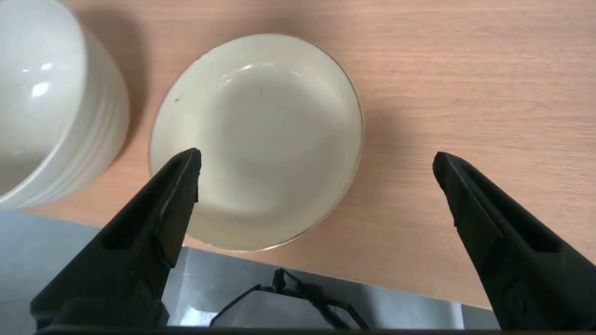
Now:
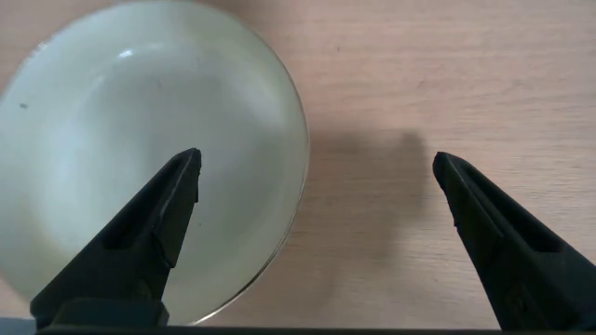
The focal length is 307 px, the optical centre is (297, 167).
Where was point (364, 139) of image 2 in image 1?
[407, 139]
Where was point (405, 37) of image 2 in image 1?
[446, 65]
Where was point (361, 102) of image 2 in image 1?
[407, 112]
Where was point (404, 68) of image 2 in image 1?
[443, 88]
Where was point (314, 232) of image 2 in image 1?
[361, 205]
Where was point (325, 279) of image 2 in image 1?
[366, 241]
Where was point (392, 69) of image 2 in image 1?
[434, 88]
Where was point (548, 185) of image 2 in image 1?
[557, 188]
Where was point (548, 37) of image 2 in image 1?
[568, 69]
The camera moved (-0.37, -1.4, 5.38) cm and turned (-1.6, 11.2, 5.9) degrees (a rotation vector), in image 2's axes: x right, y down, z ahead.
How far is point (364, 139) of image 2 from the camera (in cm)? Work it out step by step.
Same point in image 1: (407, 139)
Lens distortion: small
Corrected for the turn = (407, 139) rotated by (1.6, -11.2, -5.9) degrees = (340, 124)
Parallax in x = 340 - 364 = -24 px
Pixels from centre = 340 - 297 = 43 px
Depth = (focal length · move right - pixels from centre · move ahead) / parallax = (307 · (-0.37) - 43 · 5.38) / (-24) = (-113.59 - 231.34) / (-24) = -344.93 / (-24) = 14.4 cm
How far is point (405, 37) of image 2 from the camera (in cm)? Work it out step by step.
Same point in image 1: (446, 65)
Lens distortion: small
Corrected for the turn = (446, 65) rotated by (1.6, -11.2, -5.9) degrees = (368, 52)
Parallax in x = 368 - 405 = -37 px
Pixels from centre = 368 - 297 = 71 px
Depth = (focal length · move right - pixels from centre · move ahead) / parallax = (307 · (-0.37) - 71 · 5.38) / (-37) = (-113.59 - 381.98) / (-37) = -495.57 / (-37) = 13.4 cm
